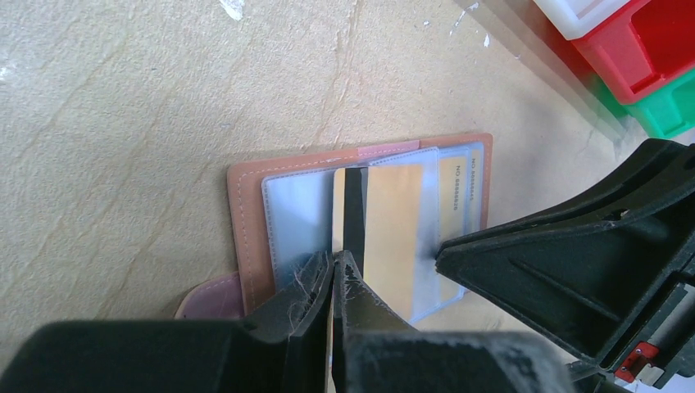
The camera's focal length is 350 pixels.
The depth of the gold credit card at (394, 237) is 17.9 cm.
The depth of the surface at (199, 83) is 11.6 cm.
The depth of the surface at (352, 355) is 3.1 cm.
